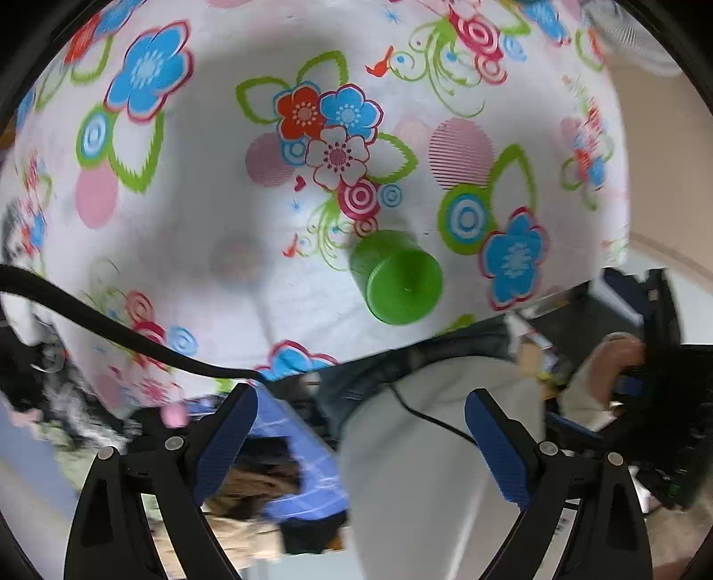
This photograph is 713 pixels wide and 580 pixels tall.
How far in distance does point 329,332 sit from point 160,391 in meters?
0.187

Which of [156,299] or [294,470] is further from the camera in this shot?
[294,470]

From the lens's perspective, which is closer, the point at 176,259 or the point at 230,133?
the point at 230,133

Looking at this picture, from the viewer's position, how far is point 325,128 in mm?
147

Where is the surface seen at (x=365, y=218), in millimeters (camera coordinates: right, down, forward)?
(4, -63, 180)

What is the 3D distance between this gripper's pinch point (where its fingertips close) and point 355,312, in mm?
88

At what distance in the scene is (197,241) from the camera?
16.5 centimetres

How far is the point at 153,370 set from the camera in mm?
202

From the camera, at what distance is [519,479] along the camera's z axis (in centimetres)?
6.1

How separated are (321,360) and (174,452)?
167mm

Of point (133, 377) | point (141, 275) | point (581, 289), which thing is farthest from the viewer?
point (581, 289)

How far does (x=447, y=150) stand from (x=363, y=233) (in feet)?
0.288

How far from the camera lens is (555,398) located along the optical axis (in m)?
1.108

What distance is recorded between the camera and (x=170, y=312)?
0.183 meters

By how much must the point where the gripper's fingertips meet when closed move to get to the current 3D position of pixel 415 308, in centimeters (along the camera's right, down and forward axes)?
(3.5, -3.7, 3.5)

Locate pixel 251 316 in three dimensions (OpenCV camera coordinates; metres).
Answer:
(-0.082, 0.004, 0.198)

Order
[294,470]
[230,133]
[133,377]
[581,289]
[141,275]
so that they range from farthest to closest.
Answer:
[581,289] → [294,470] → [133,377] → [141,275] → [230,133]

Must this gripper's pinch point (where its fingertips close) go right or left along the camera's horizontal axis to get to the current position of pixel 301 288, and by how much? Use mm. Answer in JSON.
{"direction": "left", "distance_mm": 41}

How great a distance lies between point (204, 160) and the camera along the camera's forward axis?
5.55 inches

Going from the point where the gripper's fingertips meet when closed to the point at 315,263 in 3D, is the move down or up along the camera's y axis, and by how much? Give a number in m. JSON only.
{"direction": "up", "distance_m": 0.068}

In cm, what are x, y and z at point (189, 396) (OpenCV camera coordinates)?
(-16.7, 8.4, 22.3)

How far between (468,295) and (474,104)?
160mm

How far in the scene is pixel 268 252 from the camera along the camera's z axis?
0.586ft

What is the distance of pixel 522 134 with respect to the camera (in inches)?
6.36

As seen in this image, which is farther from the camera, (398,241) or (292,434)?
(292,434)

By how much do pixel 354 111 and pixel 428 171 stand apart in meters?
0.066

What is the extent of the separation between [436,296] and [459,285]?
64 millimetres
